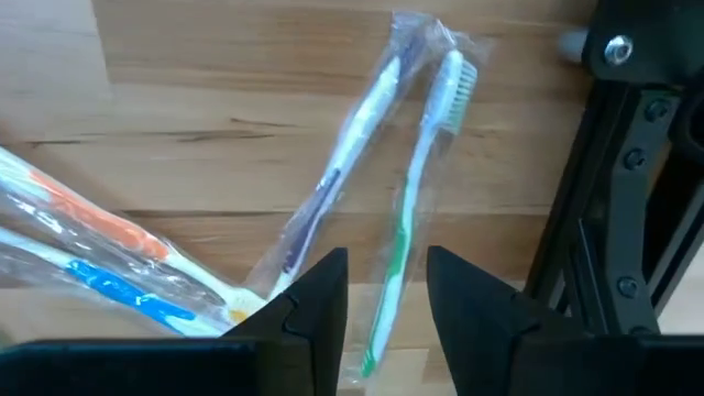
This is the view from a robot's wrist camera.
The lateral correction needed for the green-and-white toothbrush at (x=408, y=209) is to the right.
The approach depth from the fingertips to the green-and-white toothbrush at (x=408, y=209) is about 0.067 meters.
In the gripper's forward direction, the gap from the tips to the black frame rail at (x=616, y=221) measures 0.048 meters.
